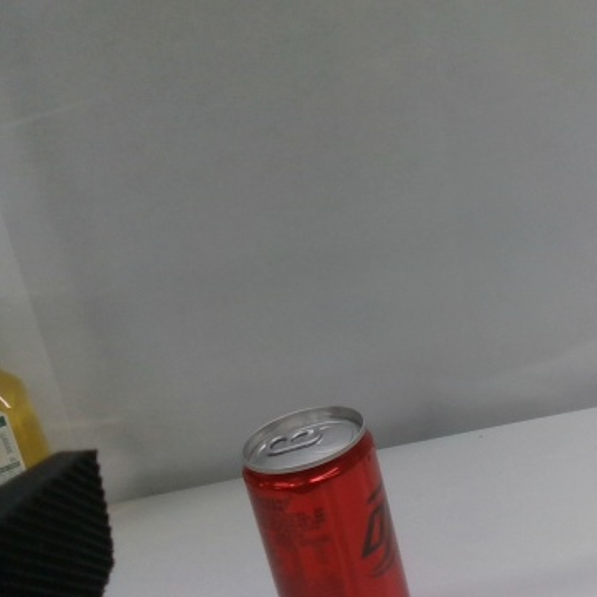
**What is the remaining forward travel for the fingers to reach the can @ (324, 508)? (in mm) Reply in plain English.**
Moving straight along its axis, the tool tip reaches the level of the can @ (324, 508) after 148 millimetres.

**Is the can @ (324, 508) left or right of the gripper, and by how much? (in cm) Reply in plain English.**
The left/right displacement of the can @ (324, 508) relative to the tool tip is 3.3 centimetres left.

